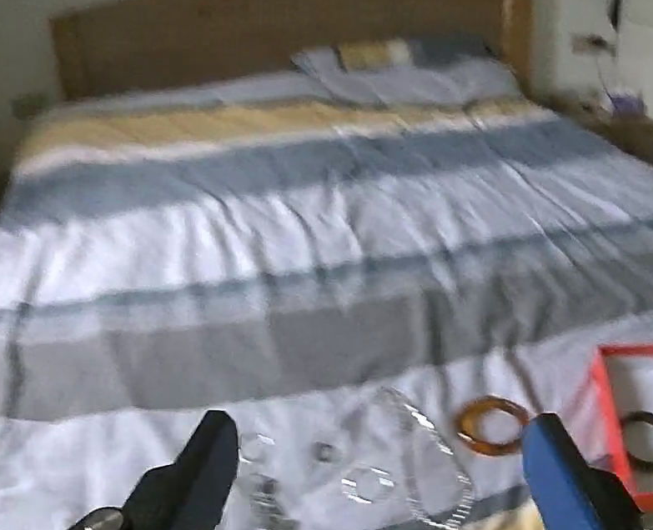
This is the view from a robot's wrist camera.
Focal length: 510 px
[INFO] depth at point column 414, row 283: 72.8 centimeters
[INFO] depth at point column 229, row 52: 174.8 centimeters
[INFO] depth at point column 151, row 521: 7.6 centimeters
[INFO] depth at point column 123, row 36: 167.4 centimeters
[INFO] depth at point column 2, row 73: 169.6 centimeters
